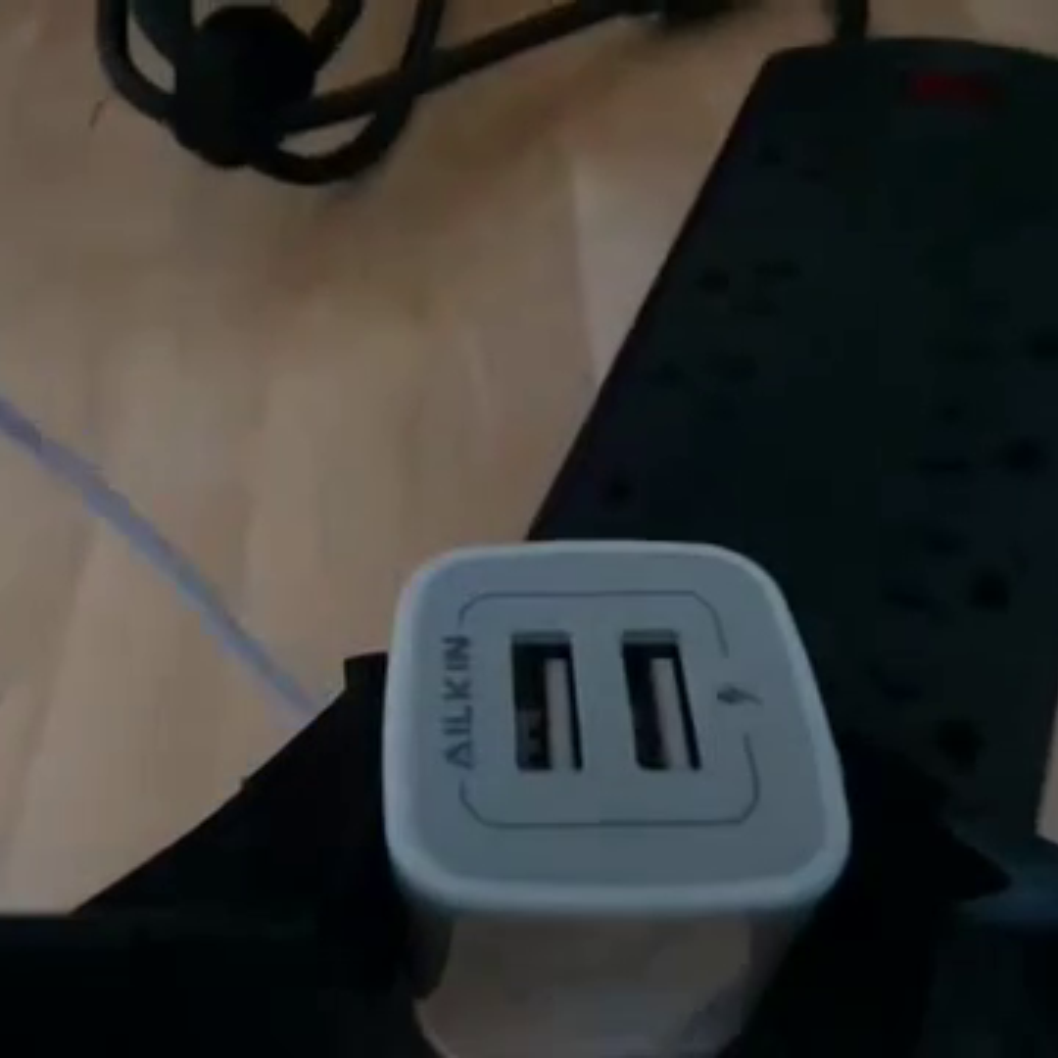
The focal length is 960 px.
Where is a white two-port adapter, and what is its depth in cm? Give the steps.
Pixel: (612, 780)
Edge pixels: (386, 805), (841, 792)
Size in the image = √((841 - 386)² + (805 - 792)²) = 455 px
Actual size ≈ 3.4 cm
Depth = focal length · actual size / size in the image = 960 · 3.4 / 455 = 7.2 cm
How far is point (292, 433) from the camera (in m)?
0.252
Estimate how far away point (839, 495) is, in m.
0.188
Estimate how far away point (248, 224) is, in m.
0.304
